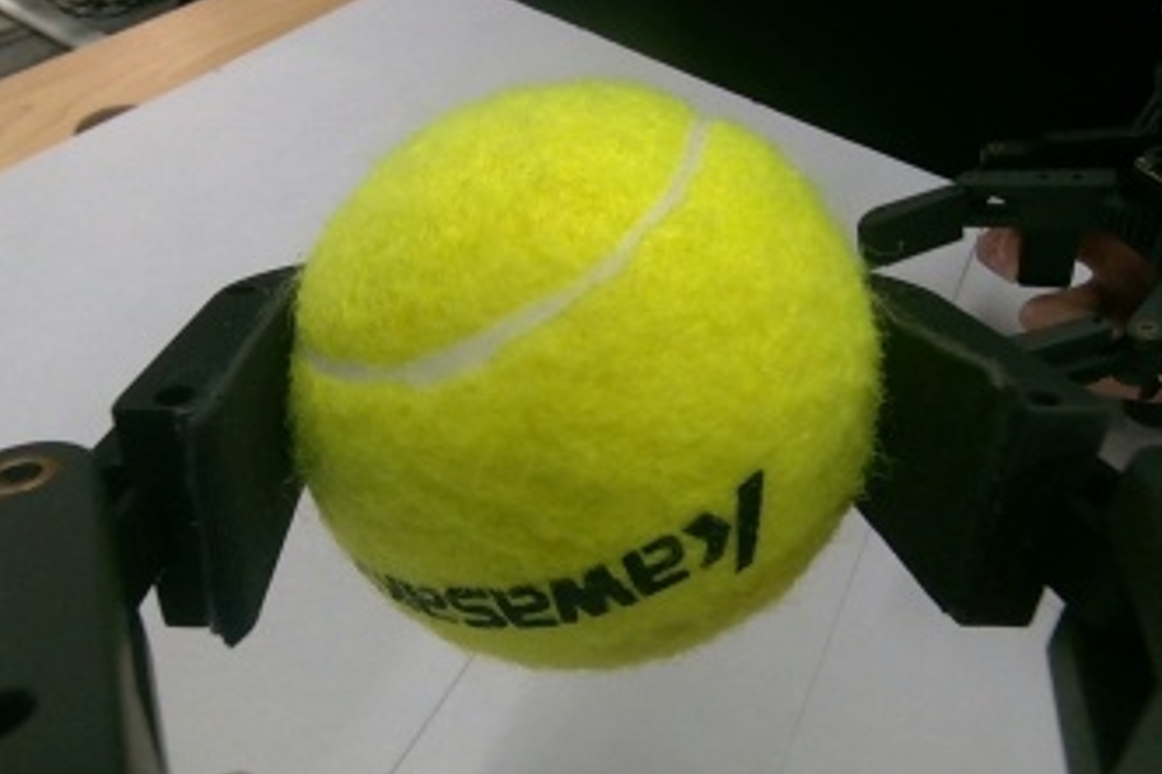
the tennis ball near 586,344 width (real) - 68 millimetres
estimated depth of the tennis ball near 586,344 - 73 millimetres
